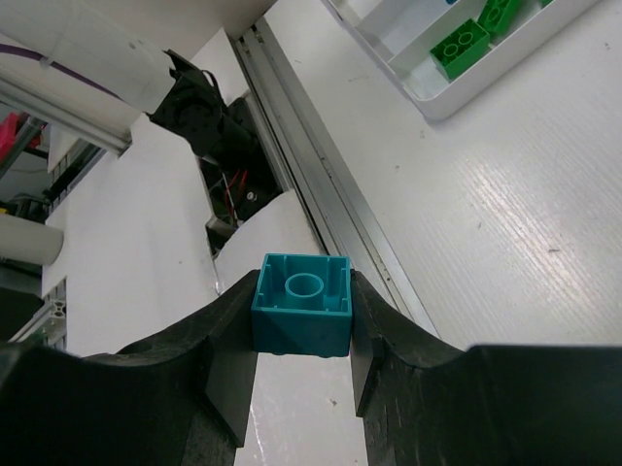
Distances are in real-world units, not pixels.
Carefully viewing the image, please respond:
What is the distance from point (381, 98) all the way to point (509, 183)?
177 mm

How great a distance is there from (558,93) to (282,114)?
1.081ft

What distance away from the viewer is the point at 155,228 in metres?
0.60

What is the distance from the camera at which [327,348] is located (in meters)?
0.12

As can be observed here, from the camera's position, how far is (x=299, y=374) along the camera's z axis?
372 mm

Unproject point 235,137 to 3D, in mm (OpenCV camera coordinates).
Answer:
(-104, -115, 472)

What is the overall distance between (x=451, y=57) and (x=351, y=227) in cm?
19.2

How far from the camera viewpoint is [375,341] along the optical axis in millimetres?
80

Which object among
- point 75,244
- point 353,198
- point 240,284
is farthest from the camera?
point 75,244

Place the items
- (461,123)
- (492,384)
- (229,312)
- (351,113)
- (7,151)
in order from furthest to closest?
(7,151)
(351,113)
(461,123)
(229,312)
(492,384)

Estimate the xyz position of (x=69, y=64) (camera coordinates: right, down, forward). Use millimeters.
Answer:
(-224, -149, 338)

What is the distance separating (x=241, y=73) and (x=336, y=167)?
0.874 ft

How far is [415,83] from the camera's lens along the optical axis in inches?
15.79

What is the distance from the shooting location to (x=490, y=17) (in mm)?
356

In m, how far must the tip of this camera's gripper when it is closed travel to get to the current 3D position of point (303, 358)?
0.25

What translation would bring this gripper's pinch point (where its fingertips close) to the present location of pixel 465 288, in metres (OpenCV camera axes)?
(0.126, 0.029, 0.165)

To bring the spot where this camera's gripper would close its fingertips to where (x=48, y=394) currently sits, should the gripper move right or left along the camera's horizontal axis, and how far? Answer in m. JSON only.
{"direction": "left", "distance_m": 0.021}

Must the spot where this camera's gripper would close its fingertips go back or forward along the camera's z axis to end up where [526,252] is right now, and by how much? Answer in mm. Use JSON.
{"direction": "forward", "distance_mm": 146}

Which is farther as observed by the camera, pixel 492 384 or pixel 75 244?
pixel 75 244

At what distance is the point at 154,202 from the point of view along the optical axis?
624mm

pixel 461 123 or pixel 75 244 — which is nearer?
pixel 461 123

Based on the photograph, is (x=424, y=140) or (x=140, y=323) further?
(x=140, y=323)

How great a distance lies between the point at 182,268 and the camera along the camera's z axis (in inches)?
20.95

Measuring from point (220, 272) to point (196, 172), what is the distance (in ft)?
0.60

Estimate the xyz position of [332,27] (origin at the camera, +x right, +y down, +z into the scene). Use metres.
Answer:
(0.018, -0.272, 0.509)

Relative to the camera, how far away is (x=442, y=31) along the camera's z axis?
0.38 m

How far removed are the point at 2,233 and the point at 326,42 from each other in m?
0.67
